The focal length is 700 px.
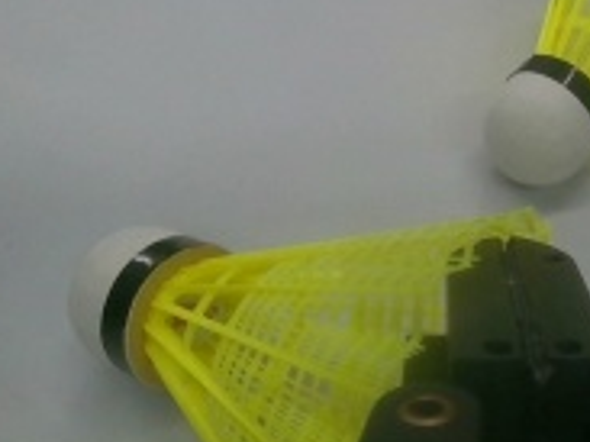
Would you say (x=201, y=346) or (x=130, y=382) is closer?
(x=201, y=346)

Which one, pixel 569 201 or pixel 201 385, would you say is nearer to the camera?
pixel 201 385

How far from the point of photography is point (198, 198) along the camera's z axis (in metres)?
0.167

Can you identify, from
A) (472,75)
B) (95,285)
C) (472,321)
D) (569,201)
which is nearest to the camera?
(472,321)

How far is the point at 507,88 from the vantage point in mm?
157

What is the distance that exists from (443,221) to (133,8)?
0.368 ft

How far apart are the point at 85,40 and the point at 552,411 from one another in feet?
0.560

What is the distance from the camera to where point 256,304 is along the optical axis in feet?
0.340

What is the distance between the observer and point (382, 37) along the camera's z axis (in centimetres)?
20.5

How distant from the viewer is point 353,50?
0.201 meters

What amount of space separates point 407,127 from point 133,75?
72 mm

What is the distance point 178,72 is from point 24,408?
96 mm

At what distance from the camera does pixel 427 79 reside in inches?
7.59

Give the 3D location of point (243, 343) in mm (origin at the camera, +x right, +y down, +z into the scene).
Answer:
(-7, 17, 99)

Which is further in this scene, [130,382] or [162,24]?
[162,24]

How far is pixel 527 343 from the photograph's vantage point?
7.5 centimetres

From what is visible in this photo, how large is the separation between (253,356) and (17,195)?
0.300 feet

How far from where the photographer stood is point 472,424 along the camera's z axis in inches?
2.57

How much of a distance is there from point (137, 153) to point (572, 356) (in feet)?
0.419

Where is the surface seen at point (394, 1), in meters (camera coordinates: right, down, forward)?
(0.031, -0.068, 0.216)

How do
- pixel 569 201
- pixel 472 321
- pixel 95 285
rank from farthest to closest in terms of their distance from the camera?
pixel 569 201
pixel 95 285
pixel 472 321

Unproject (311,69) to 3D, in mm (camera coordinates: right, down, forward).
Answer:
(5, -41, 195)

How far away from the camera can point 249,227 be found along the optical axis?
161 mm
